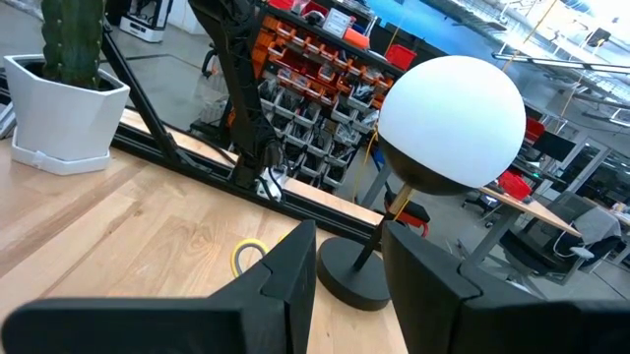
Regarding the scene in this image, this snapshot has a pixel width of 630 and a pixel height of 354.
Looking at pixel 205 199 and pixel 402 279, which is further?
pixel 205 199

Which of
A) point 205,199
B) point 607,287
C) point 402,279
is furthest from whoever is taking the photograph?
point 607,287

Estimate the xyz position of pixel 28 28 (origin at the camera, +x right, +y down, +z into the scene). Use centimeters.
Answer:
(-302.0, -158.4, 329.1)

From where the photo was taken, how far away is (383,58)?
2.098 meters

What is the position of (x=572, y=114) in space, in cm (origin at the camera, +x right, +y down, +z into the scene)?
(380.5, -95.9, 465.3)

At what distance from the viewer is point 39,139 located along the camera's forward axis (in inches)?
17.61

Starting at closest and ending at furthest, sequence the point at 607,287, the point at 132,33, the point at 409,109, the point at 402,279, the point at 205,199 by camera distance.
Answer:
1. the point at 402,279
2. the point at 409,109
3. the point at 205,199
4. the point at 607,287
5. the point at 132,33

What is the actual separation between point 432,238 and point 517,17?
3.054 m

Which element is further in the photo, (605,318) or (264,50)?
(264,50)

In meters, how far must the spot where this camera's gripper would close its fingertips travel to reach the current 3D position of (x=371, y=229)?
0.626

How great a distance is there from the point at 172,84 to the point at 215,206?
353.1 cm

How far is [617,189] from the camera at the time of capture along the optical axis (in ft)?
15.489

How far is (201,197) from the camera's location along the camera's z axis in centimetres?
58.1

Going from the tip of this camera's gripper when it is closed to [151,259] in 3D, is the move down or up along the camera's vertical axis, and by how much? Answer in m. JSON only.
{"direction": "down", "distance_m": 0.087}

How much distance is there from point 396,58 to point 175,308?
7.633 ft

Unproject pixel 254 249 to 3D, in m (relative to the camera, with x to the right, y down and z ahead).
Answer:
(-0.102, 0.116, 0.522)

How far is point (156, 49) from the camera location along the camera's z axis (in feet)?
14.482

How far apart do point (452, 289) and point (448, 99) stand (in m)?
0.389

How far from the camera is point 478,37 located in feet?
14.197

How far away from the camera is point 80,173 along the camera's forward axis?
0.496 m

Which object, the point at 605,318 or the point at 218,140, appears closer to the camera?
the point at 605,318

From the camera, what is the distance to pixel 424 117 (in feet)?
1.342

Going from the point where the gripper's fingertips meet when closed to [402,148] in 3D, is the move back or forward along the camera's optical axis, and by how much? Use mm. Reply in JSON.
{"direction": "forward", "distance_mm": 314}

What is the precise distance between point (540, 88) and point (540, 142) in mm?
1585

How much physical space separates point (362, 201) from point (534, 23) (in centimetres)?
331.8

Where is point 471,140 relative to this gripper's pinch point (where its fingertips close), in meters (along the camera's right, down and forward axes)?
(0.183, -0.067, 0.286)

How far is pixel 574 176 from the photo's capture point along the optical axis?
15.556ft
